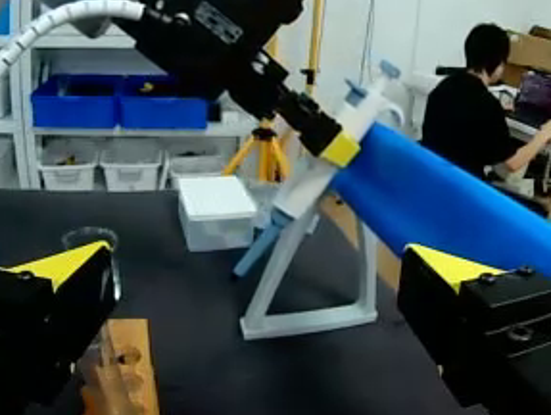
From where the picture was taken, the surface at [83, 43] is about 156.0 cm away.
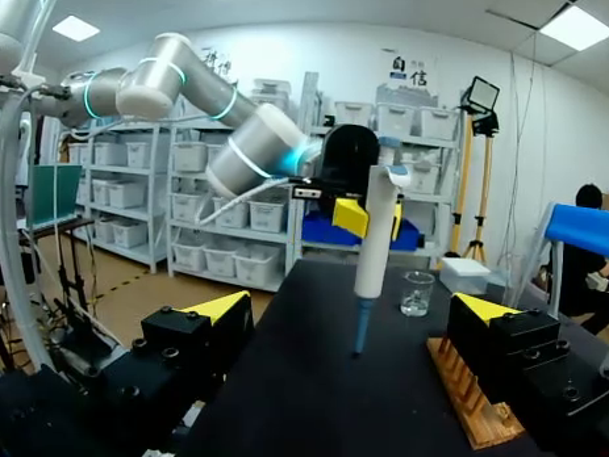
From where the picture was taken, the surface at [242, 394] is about 30.4 cm away.
